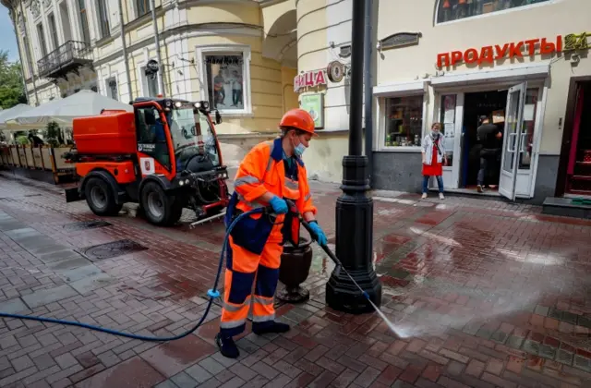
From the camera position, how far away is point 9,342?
3051 millimetres

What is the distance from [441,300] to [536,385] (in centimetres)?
125

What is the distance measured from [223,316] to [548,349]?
259 centimetres

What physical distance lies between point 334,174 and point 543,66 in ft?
18.1

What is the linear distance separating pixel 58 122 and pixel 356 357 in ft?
45.0

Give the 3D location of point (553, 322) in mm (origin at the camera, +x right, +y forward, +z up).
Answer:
(2319, 3236, -1157)

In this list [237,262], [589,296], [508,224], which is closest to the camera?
[237,262]

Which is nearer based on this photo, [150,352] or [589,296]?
[150,352]

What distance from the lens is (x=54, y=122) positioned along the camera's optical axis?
1259 centimetres

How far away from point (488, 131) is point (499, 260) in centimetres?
453

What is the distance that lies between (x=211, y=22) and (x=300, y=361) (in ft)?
42.6

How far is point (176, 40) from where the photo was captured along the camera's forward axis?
1349 cm

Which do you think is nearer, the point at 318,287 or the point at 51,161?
the point at 318,287

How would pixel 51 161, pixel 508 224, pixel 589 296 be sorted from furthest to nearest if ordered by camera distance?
1. pixel 51 161
2. pixel 508 224
3. pixel 589 296

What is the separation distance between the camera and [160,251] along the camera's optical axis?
17.4ft

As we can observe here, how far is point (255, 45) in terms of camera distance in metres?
13.7

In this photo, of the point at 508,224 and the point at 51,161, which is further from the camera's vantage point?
the point at 51,161

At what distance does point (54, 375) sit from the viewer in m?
2.62

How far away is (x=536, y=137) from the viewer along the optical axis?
724cm

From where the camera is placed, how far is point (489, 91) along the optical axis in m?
8.56

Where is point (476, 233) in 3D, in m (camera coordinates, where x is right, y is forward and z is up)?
(2.96, 5.88, -0.64)

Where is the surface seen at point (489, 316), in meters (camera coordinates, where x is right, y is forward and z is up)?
(1.81, 3.35, -1.14)

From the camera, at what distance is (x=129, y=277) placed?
14.3 ft
